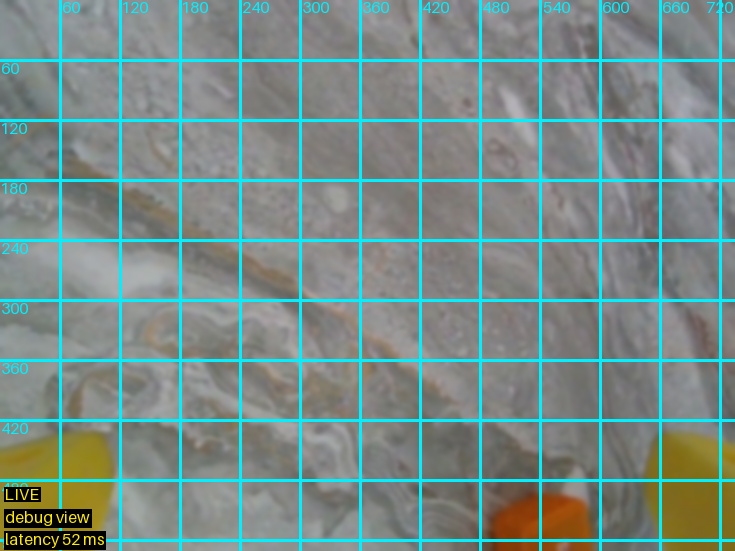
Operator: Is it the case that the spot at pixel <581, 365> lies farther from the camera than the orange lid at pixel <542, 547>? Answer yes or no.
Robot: yes
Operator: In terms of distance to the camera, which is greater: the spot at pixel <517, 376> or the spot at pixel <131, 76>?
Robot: the spot at pixel <517, 376>
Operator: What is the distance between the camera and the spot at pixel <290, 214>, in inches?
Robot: roughly 7 inches
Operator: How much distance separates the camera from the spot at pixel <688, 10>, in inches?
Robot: roughly 15 inches
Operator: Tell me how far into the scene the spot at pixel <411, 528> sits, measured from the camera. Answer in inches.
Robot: roughly 8 inches
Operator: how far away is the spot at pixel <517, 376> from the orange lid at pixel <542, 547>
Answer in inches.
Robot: roughly 3 inches
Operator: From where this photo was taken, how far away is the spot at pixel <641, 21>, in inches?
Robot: roughly 13 inches
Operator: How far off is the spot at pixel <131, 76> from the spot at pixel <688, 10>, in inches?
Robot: roughly 15 inches
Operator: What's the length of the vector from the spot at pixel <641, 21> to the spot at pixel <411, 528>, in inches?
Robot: roughly 13 inches
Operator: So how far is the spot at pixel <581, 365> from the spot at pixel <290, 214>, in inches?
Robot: roughly 7 inches
